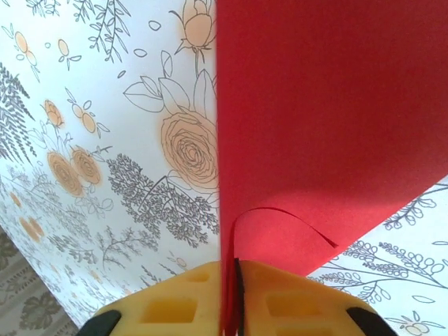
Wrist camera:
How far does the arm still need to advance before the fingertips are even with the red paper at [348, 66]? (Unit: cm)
1.7
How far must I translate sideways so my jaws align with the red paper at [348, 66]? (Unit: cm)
3.2 to the right
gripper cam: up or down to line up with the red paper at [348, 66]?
up
